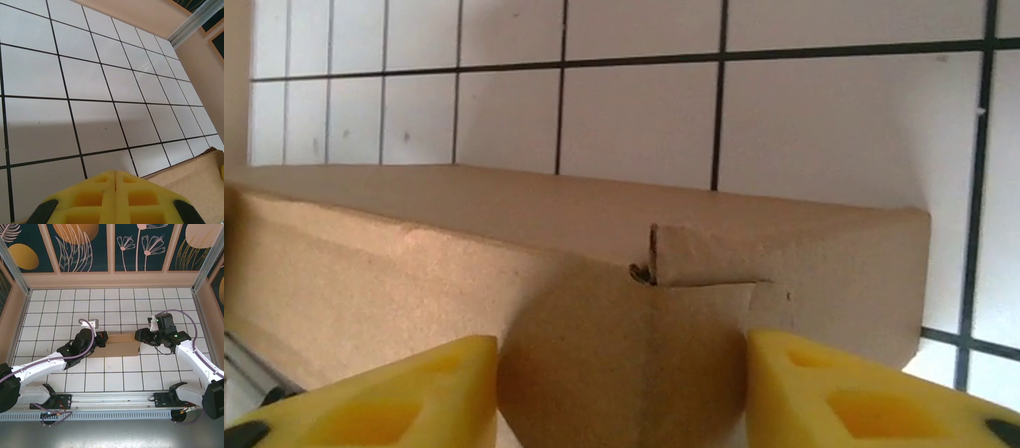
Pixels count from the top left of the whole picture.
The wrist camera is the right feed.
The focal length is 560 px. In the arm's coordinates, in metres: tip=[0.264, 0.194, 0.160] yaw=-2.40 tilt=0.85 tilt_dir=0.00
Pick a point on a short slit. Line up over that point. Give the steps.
Short slit: pixel (652, 256)
Going straight down, the gripper lands at: (621, 364)
Offset right in the image ≈ 0.015 m
Offset up in the image ≈ 0.019 m
Image right, in the arm's axes = (cos(yaw), sin(yaw)) = (cos(-2.40), sin(-2.40)) = (-0.737, -0.675)
Image up, in the arm's axes = (-sin(yaw), cos(yaw)) = (0.675, -0.737)
Move = offset right · image right + offset up · image up = 0.015 · (-0.737, -0.675) + 0.019 · (0.675, -0.737) = (0.002, -0.024) m
New position = tip + move = (0.264, 0.194) + (0.002, -0.024) = (0.266, 0.170) m
Distance to move = √(0.002² + (-0.024)²) = 0.024 m
Lined up before the move (within 0.02 m)? 0.024 ≥ 0.02, so no
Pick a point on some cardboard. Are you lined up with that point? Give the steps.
Cardboard: pixel (438, 251)
Going straight down, the gripper lands at: (621, 364)
Offset right in the image ≈ -0.034 m
Offset up in the image ≈ 0.018 m
Image right, in the arm's axes = (cos(yaw), sin(yaw)) = (cos(-2.40), sin(-2.40)) = (-0.737, -0.675)
Image up, in the arm's axes = (-sin(yaw), cos(yaw)) = (0.675, -0.737)
Move = offset right · image right + offset up · image up = -0.034 · (-0.737, -0.675) + 0.018 · (0.675, -0.737) = (0.037, 0.010) m
New position = tip + move = (0.264, 0.194) + (0.037, 0.010) = (0.301, 0.204) m
Distance to move = √(0.037² + 0.010²) = 0.038 m
Lined up (within 0.02 m)? 0.038 ≥ 0.02, so no
